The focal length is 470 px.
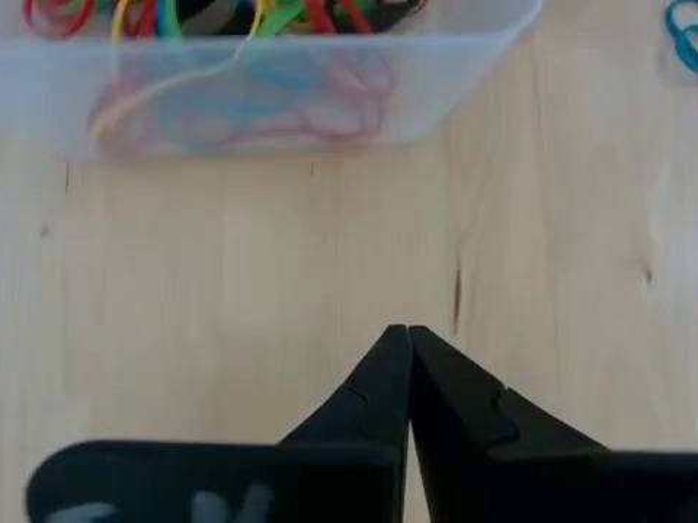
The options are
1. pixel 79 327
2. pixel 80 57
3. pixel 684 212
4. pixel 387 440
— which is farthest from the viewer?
pixel 684 212

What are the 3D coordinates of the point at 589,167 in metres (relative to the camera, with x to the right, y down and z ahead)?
(0.109, -0.043, 0.213)

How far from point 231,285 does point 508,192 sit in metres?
0.125

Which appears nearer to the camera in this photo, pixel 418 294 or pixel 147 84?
pixel 147 84

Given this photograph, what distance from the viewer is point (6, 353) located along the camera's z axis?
17.8cm

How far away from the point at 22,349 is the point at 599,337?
9.15 inches

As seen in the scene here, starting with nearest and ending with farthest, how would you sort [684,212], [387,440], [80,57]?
[387,440] → [80,57] → [684,212]

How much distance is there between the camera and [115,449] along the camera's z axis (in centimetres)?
3.5

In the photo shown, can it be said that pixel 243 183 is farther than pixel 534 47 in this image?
No

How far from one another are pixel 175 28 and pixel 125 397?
0.461 ft

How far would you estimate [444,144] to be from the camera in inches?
8.26

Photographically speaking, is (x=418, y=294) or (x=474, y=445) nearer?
(x=474, y=445)

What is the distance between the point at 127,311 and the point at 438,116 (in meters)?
0.147

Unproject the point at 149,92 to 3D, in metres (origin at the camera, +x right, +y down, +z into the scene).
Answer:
(-0.062, -0.053, 0.146)

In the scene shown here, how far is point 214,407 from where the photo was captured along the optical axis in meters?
0.180

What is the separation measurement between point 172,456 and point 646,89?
0.263 metres

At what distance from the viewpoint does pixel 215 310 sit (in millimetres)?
188

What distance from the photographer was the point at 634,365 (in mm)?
197

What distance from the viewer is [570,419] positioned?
0.624ft

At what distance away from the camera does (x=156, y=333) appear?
0.604 feet

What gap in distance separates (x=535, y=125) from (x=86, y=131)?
0.618 ft

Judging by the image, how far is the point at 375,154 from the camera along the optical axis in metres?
0.206

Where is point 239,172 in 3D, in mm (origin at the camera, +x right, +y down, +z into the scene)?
(-46, -38, 200)
